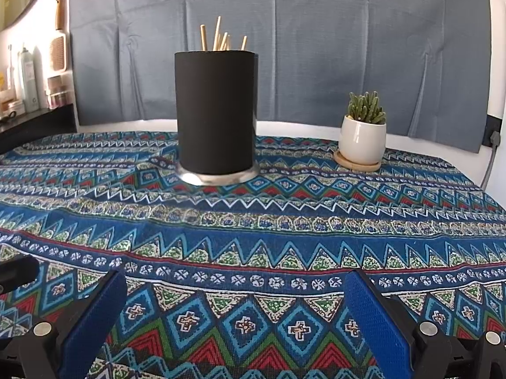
By true physical size, the smaller of the tall black utensil holder seen at <216, 83> and the succulent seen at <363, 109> is the succulent.
Moving the round wooden coaster seen at <338, 156> over to the tall black utensil holder seen at <216, 83> requires a horizontal shift in the frame to the left.
direction to move the potted cactus to reach the tall black utensil holder seen at <216, 83>, left or right: left
Against the round wooden coaster seen at <338, 156>, in depth from the camera, the tall black utensil holder seen at <216, 83> is closer.
If the robot picked up the tall black utensil holder seen at <216, 83>, it would carry it to the succulent by moving it to the right in the frame.
Toward the tall black utensil holder seen at <216, 83>, the round wooden coaster seen at <338, 156> must move in the image in this vertical direction: up.
